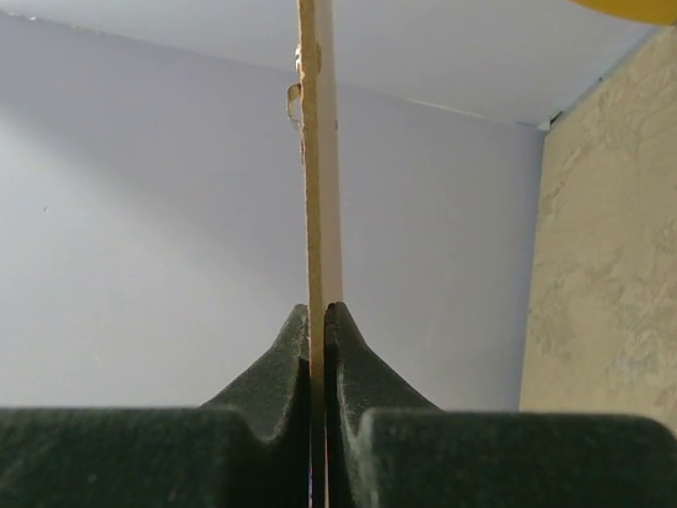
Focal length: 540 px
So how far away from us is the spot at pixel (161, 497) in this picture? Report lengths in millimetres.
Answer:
That's 30 millimetres.
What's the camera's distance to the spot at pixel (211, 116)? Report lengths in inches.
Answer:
31.3 inches from the camera.
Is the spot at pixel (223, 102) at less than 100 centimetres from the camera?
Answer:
Yes
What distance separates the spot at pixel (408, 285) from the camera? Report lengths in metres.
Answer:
About 0.767 metres from the camera.
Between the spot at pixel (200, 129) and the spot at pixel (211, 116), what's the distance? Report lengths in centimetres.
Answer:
About 2.7 centimetres, straight-line.
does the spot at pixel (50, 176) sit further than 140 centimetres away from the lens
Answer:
No
